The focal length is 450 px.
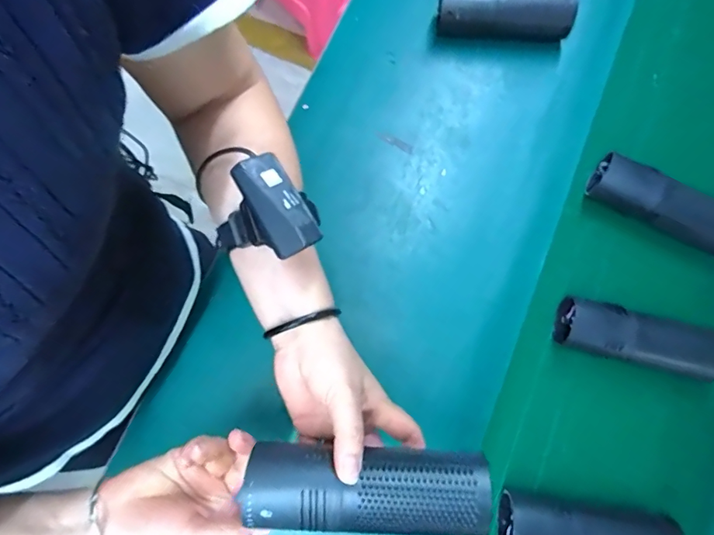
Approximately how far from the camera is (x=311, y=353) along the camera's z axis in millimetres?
325

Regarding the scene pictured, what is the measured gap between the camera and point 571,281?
53.6cm

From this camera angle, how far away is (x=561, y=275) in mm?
542

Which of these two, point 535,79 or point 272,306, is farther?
point 535,79

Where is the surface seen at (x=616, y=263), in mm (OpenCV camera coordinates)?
(307, -5, 517)

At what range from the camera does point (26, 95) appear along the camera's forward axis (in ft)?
0.55

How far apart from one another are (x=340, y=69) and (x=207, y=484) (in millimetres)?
482

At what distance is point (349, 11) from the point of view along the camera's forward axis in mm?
595

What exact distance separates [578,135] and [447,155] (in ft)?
0.54

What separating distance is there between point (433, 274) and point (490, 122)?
20.5 cm

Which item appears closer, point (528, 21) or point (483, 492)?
point (483, 492)

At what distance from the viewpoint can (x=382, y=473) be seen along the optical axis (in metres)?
0.30

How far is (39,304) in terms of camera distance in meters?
0.20

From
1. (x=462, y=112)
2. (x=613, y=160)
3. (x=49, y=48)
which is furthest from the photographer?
(x=462, y=112)

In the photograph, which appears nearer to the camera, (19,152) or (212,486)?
(19,152)

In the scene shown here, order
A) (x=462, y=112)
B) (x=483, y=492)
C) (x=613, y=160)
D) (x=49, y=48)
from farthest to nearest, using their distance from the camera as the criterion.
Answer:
(x=462, y=112) → (x=613, y=160) → (x=483, y=492) → (x=49, y=48)

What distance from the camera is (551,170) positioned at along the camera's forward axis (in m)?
0.53

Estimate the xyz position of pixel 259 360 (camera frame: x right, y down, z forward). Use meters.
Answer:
(-0.109, 0.105, 0.517)

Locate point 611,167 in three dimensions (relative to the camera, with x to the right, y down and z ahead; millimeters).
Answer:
(295, -115, 508)

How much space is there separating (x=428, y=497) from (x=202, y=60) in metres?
0.33

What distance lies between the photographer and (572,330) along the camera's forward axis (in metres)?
0.47

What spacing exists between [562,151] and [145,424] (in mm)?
556

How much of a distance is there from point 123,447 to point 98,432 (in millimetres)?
30
